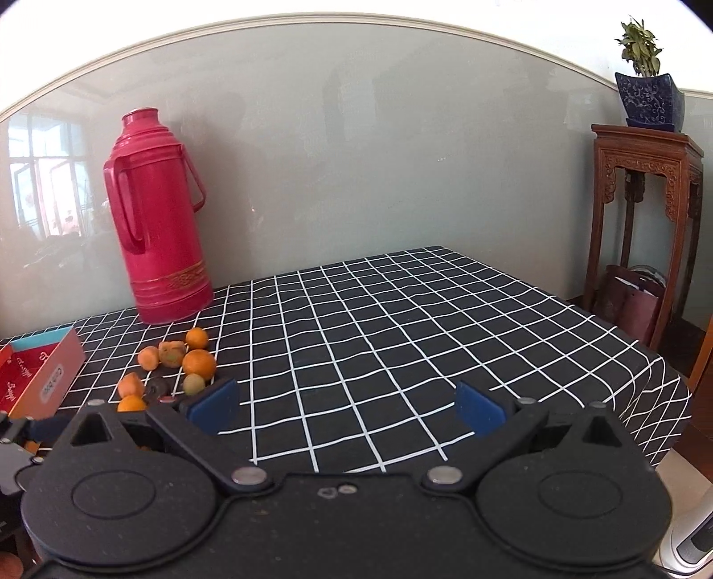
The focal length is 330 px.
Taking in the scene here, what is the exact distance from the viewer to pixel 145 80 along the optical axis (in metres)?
0.453

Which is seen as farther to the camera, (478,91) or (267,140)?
(478,91)

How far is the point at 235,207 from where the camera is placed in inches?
23.66

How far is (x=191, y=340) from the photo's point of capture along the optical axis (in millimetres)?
390

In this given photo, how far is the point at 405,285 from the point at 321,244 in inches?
8.71

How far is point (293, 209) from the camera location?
2.077ft

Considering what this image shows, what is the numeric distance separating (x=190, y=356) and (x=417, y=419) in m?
0.244

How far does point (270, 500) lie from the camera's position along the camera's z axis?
0.050m

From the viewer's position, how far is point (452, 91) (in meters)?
0.622

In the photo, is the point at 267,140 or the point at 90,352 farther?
the point at 267,140

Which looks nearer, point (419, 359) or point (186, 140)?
point (419, 359)

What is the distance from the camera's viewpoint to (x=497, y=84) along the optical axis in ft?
2.094

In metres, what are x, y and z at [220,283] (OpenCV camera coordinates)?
(-0.259, -0.040, 0.642)

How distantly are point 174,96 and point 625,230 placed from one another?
135.6 cm

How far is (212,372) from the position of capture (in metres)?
0.336

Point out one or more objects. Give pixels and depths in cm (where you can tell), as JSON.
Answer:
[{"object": "tall red thermos", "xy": [161, 222], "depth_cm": 44.6}, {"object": "wooden stand", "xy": [677, 235]}]

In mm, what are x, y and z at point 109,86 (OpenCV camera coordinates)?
(-484, -440, 430)

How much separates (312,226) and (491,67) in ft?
2.011
